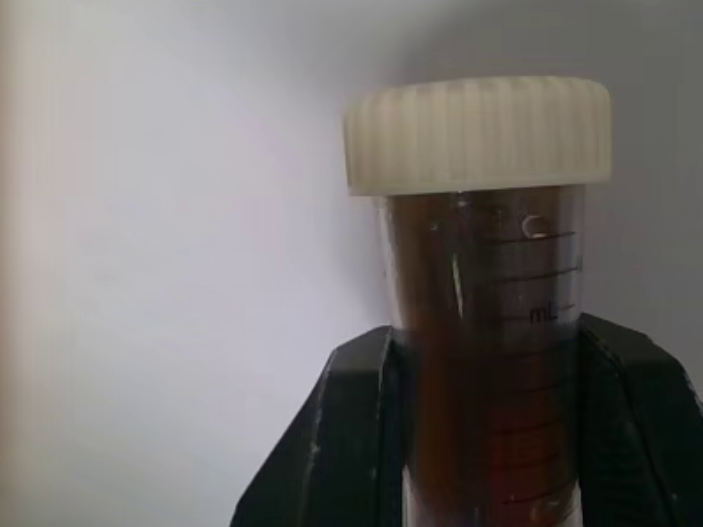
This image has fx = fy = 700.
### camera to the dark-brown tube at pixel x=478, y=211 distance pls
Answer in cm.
Estimated at 8 cm.

